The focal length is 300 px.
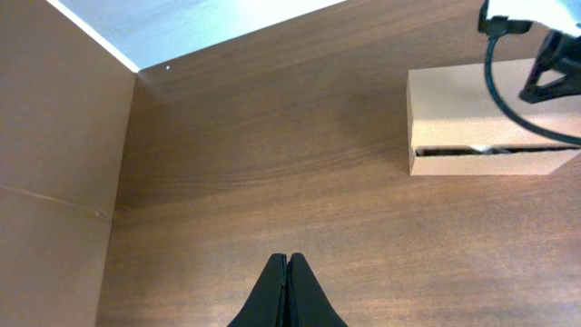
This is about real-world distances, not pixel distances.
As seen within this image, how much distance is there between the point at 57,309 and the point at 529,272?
2.462 ft

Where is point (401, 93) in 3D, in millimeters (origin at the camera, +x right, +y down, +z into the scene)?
(209, -135, 560)

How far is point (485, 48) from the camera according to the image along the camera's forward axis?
0.542 m

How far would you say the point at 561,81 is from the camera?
0.290 metres

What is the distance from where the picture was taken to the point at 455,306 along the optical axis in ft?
1.339

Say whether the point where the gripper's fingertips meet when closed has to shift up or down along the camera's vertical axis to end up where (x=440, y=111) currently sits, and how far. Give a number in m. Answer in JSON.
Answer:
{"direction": "up", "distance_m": 0.103}

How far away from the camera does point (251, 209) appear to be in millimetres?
562

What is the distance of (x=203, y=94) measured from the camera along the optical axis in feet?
2.364

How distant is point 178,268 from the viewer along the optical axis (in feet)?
1.850

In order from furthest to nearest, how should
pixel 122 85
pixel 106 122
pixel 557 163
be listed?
pixel 122 85 > pixel 106 122 > pixel 557 163

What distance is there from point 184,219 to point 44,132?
307mm

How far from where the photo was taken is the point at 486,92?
0.387 meters

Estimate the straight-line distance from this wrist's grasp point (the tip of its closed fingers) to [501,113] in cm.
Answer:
37.8

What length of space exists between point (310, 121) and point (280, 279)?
0.537m

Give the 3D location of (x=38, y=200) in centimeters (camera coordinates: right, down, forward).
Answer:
(-44.9, 6.4, 51.7)

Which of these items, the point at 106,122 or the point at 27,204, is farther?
the point at 106,122

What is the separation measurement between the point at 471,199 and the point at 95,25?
0.877 meters

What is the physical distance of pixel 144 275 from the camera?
0.580m

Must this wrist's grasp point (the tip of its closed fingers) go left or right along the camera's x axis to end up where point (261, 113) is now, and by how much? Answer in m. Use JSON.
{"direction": "left", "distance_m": 0.064}

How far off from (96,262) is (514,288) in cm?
73.0

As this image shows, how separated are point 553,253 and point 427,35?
1.428 ft

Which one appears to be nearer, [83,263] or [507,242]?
[507,242]

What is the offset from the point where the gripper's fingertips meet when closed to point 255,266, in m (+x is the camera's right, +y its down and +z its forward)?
(-0.063, 0.146, 0.422)

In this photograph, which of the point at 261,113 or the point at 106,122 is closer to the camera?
the point at 261,113

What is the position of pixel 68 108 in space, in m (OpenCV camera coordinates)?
(-0.466, -0.116, 0.609)

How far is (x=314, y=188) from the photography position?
538 millimetres

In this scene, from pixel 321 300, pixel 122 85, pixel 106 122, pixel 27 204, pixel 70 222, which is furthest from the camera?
pixel 122 85
